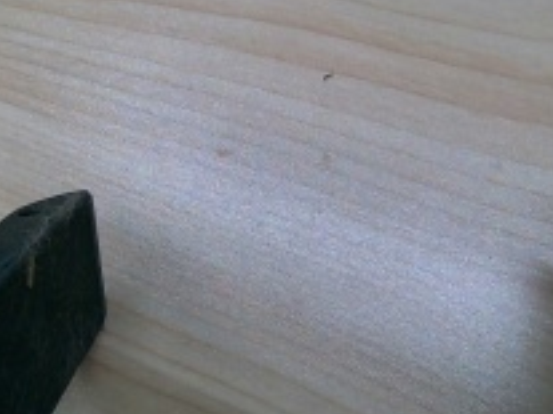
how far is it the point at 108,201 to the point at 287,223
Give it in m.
0.034 metres
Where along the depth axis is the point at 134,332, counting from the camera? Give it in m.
0.099 metres
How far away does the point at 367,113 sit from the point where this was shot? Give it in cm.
11.8 centimetres
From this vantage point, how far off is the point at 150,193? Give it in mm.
111 millimetres
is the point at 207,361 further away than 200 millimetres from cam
nope
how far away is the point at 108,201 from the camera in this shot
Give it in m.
0.111 metres
